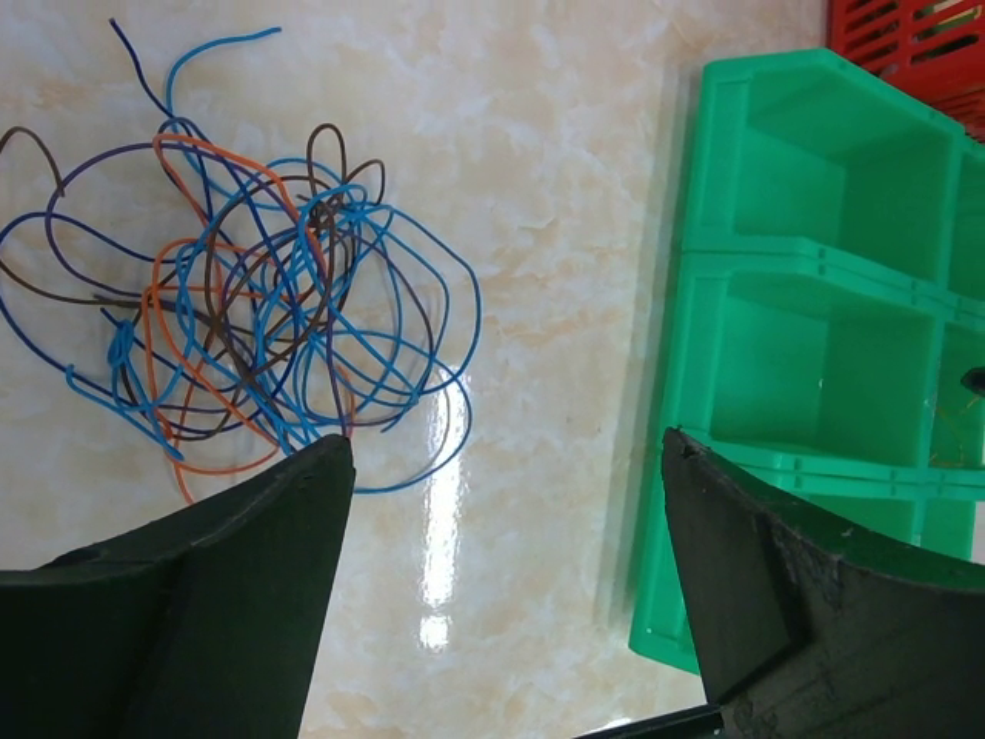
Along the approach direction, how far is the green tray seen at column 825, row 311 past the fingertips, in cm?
22 centimetres
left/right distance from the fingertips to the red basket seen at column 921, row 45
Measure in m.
0.27 metres right
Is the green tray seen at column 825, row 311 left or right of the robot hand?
right
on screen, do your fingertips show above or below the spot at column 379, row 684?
above
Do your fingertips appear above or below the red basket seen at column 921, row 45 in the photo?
below
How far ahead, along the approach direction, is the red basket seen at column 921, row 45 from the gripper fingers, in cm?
33 centimetres
